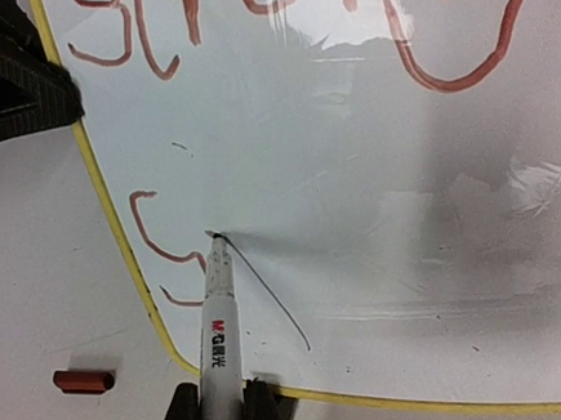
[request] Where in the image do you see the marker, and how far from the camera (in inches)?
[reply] (x=217, y=329), 4.3 inches
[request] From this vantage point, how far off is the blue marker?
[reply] Not found
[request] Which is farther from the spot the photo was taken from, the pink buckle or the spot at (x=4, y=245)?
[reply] Pink buckle not found
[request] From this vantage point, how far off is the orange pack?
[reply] Not in frame
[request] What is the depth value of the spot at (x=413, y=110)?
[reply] Approximately 4.2 inches
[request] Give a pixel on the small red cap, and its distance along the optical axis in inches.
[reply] (x=83, y=381), 9.1 inches
